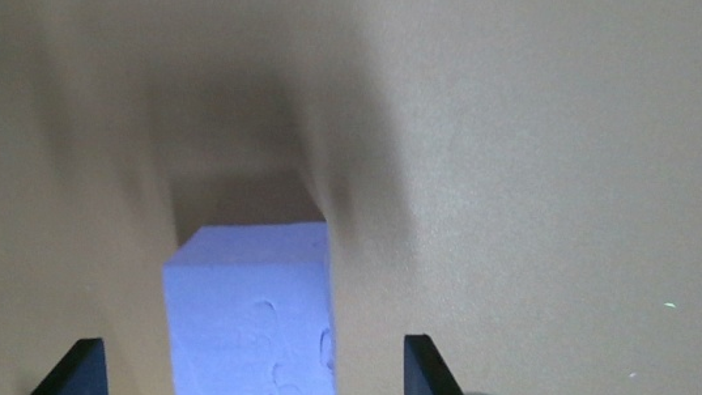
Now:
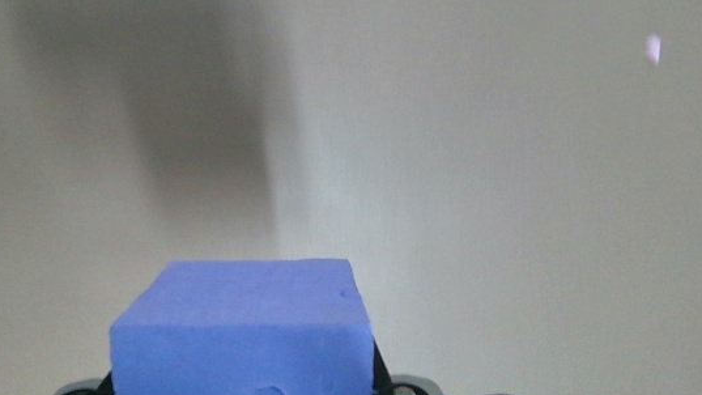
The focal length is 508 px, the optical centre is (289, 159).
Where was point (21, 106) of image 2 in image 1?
out of view
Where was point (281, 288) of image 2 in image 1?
moved
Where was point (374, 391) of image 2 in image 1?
on the gripper
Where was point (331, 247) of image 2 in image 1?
out of view
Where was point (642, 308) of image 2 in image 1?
out of view
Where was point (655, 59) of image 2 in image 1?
out of view
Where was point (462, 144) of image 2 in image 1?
out of view
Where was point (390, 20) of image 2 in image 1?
out of view
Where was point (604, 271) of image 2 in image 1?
out of view
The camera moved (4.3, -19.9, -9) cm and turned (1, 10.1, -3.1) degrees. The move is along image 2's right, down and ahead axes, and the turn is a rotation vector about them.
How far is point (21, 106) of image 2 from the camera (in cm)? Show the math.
Match in image 1: out of view, so can't triangulate
Depth: about 28.7 cm
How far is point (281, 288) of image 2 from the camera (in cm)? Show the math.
Match in image 1: it moved, so can't triangulate
Depth: about 14.1 cm
